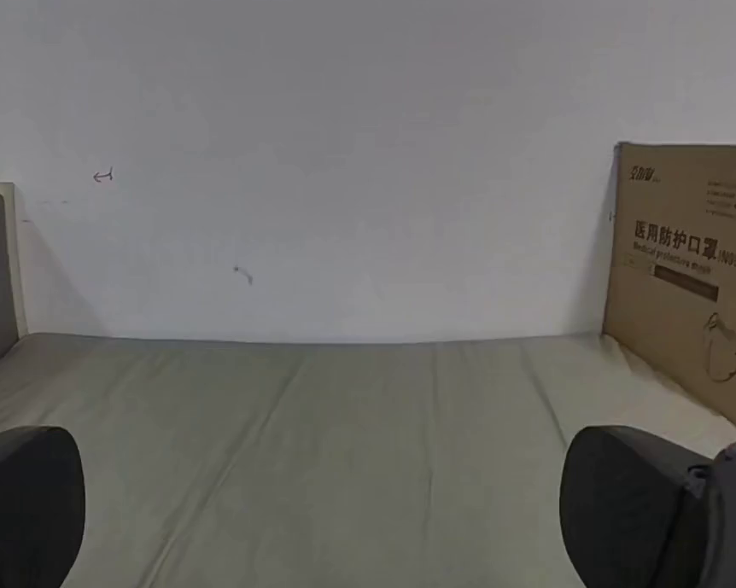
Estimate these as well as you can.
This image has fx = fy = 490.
Input: The spot at x=620, y=181: more than 50 cm from the lens or not?
Output: Yes
Input: Between the spot at x=93, y=379 and the spot at x=546, y=46, which is further from where the shot was taken?
Output: Between the spot at x=546, y=46 and the spot at x=93, y=379, the greater distance from the camera belongs to the spot at x=546, y=46.
Input: depth of the spot at x=460, y=238
Use cm.
Output: The estimated depth of the spot at x=460, y=238 from the camera is 111.9 cm.
